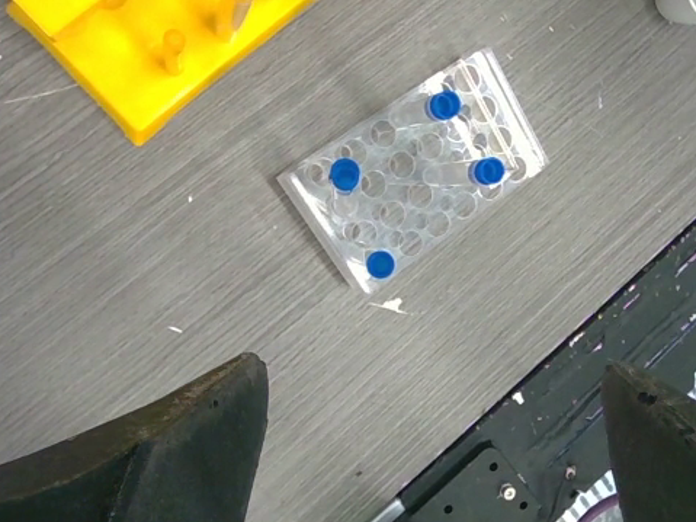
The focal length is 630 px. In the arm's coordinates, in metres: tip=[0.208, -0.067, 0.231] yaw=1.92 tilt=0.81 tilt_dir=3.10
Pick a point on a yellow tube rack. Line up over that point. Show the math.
Yellow tube rack: at (150, 10)
Spot straight below the gripper: (293, 275)
Offset right in the picture ≈ -0.065 m
Offset up in the picture ≈ 0.129 m
Picture right, in the arm's axes = (cos(yaw), sin(yaw)) = (cos(1.92), sin(1.92)) = (-0.342, 0.940)
Picture up, in the arm's axes = (-sin(yaw), cos(yaw)) = (-0.940, -0.342)
Move = offset right × picture right + offset up × picture up = -0.065 × (-0.342, 0.940) + 0.129 × (-0.940, -0.342) = (-0.099, -0.105) m
Goal = tip + move = (0.208, -0.067) + (-0.099, -0.105) = (0.109, -0.172) m
Length of the move = √((-0.099)² + (-0.105)²) = 0.144 m
Lined up before the move (within 0.02 m)? 0.144 ≥ 0.02, so no
